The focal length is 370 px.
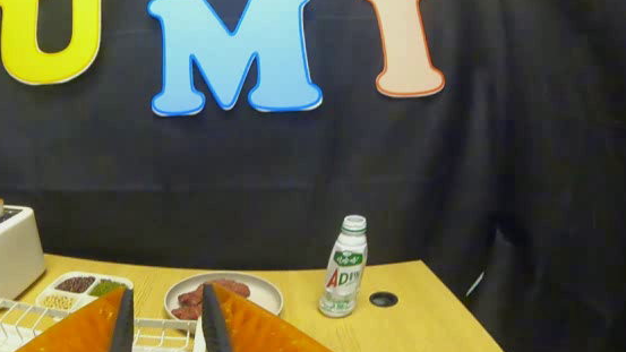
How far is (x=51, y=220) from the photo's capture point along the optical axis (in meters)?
0.68

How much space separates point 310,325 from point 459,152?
1.712 feet

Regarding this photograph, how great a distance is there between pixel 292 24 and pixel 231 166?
13.92 inches

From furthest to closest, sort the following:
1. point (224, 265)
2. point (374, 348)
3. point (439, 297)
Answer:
point (224, 265) → point (439, 297) → point (374, 348)

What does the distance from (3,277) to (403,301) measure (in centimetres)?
71.9

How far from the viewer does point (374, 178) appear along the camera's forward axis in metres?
0.79

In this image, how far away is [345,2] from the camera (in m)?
0.70

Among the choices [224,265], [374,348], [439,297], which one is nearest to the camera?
[374,348]

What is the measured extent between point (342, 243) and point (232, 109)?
365 mm

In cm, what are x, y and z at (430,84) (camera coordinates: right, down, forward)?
(27.1, -21.1, 76.5)

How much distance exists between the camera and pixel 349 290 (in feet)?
1.89

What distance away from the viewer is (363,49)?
0.73 metres

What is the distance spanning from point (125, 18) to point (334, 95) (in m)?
0.47

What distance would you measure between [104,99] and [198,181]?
28.0 centimetres

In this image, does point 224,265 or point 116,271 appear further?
point 224,265

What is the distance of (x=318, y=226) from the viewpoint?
0.79 metres

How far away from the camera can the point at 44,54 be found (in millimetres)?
597

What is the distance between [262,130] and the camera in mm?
725

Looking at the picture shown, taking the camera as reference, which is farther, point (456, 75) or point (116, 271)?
point (456, 75)

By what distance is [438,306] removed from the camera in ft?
2.09

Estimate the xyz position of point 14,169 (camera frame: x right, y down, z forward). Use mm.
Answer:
(-659, -4, 635)

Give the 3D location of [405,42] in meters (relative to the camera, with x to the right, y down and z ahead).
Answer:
(0.221, -0.307, 0.738)

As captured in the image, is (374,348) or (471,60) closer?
(374,348)
